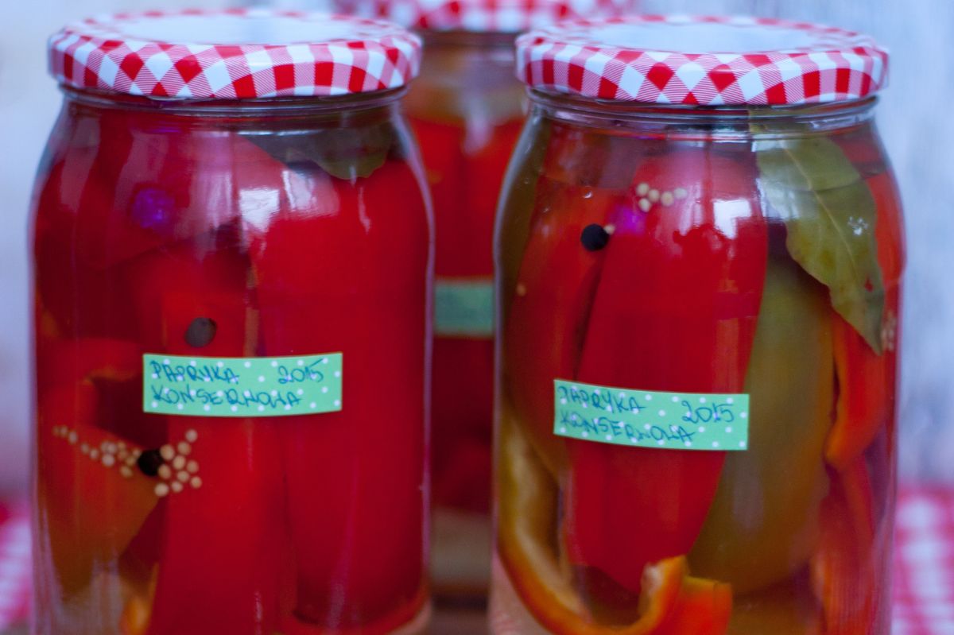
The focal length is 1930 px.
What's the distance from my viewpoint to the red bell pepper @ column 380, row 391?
Looks like 44.9 cm.

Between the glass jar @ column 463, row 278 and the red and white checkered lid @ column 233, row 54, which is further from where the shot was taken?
The glass jar is farther.

